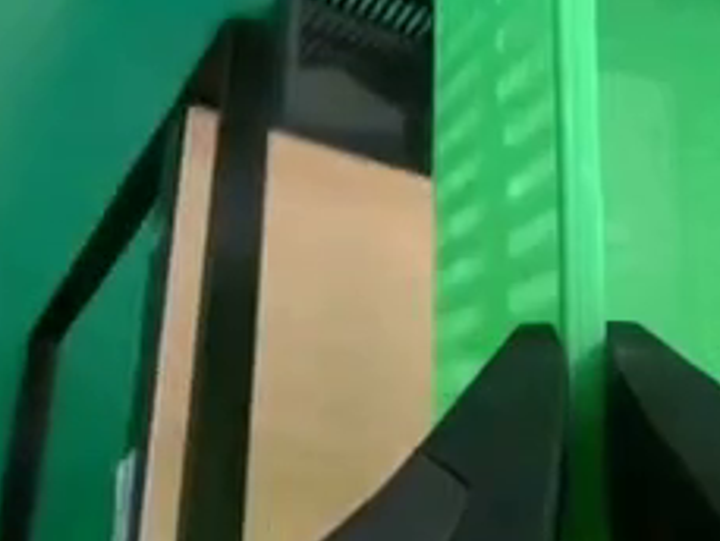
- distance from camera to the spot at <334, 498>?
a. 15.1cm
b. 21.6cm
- b. 21.6cm
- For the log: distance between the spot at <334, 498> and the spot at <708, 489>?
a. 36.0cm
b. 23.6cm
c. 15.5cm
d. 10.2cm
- c. 15.5cm
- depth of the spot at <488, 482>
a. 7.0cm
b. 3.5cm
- a. 7.0cm
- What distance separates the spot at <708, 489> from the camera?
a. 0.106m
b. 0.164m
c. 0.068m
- c. 0.068m
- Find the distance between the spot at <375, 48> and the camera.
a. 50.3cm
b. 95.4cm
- a. 50.3cm
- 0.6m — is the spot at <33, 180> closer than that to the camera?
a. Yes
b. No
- a. Yes
